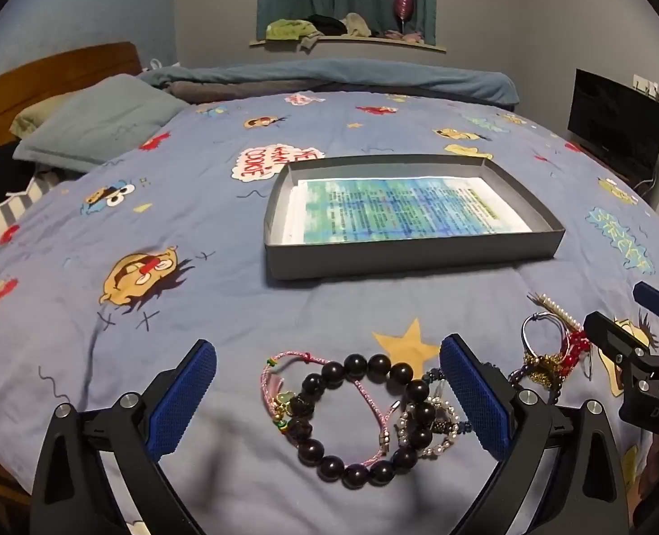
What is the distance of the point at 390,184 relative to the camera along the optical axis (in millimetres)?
351

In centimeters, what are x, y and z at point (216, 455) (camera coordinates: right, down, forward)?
(-6.7, 11.2, 12.8)

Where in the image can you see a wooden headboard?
(49, 74)

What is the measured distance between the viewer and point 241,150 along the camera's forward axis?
474 millimetres

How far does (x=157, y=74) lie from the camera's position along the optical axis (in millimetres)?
895

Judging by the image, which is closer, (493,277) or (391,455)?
(391,455)

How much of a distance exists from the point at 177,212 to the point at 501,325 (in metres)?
0.379

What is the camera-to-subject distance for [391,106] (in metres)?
0.770

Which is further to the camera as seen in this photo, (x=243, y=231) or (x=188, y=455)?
(x=243, y=231)

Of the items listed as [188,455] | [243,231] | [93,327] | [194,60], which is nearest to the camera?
[188,455]

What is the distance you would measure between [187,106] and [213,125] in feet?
1.570

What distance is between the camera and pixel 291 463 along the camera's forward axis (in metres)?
0.129

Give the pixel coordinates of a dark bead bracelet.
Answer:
(364, 420)

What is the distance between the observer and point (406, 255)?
21.3 centimetres

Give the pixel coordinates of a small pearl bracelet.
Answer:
(436, 429)

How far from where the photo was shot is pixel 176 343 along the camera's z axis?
0.573 feet

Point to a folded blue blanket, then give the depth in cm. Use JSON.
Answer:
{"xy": [328, 78], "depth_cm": 98.1}

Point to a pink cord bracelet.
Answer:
(283, 371)

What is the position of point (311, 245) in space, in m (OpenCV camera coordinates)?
(-0.014, -0.016, 0.206)

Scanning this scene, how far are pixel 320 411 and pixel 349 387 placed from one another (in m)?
0.023

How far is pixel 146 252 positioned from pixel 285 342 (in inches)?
7.99

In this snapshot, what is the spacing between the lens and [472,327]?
0.184 metres

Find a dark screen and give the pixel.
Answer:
[616, 123]
